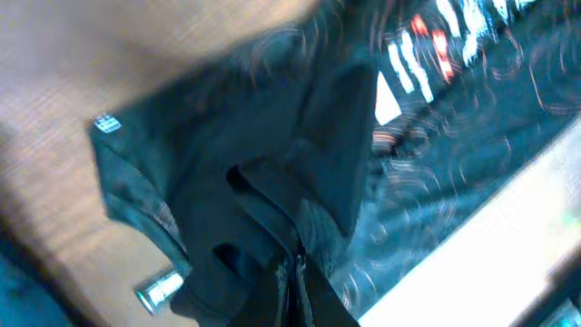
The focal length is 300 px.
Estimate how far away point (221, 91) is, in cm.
26.1
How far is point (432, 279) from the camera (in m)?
0.319
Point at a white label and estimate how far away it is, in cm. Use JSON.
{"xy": [388, 110], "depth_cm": 28.3}
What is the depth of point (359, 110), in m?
0.265
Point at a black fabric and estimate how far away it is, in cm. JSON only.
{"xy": [295, 166], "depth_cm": 26.1}
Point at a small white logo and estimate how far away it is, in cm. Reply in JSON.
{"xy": [107, 123], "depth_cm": 25.3}
